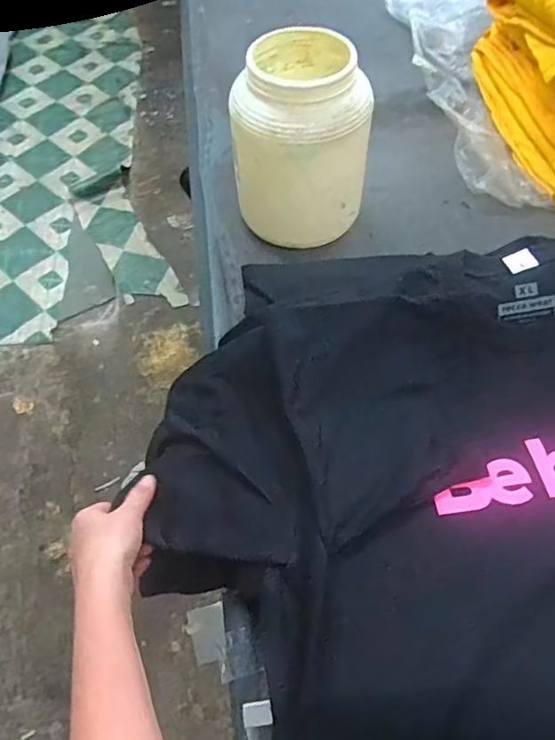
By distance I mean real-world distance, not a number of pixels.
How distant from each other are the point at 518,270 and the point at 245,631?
420 mm

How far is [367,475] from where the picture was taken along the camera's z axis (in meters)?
0.485

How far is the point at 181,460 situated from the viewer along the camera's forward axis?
1.740 feet

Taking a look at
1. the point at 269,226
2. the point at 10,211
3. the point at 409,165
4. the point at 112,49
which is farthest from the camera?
the point at 112,49

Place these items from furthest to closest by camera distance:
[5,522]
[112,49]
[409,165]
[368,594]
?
1. [112,49]
2. [5,522]
3. [409,165]
4. [368,594]

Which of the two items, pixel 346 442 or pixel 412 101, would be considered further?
pixel 412 101

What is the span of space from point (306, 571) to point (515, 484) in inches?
7.85

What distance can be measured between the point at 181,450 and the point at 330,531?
16.6 cm

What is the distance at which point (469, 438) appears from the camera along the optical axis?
509mm

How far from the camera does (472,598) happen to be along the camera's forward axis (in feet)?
1.470

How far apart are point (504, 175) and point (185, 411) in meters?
0.519

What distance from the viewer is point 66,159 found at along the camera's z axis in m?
2.007

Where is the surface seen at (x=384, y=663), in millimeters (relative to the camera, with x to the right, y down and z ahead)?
(82, 224, 424)

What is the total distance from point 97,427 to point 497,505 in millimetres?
1198

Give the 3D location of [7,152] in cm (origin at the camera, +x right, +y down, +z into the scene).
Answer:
(-97.2, -78.3, 200.2)

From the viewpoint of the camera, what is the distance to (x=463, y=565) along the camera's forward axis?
46.0cm

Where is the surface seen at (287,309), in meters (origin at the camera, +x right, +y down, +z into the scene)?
(0.010, -0.058, 0.539)

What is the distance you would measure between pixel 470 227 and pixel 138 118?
5.736 ft

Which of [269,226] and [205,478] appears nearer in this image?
[205,478]

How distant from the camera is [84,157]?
6.592 feet

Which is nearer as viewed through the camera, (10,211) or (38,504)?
(38,504)

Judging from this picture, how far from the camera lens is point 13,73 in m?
2.324

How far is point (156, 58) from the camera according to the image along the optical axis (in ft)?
7.614
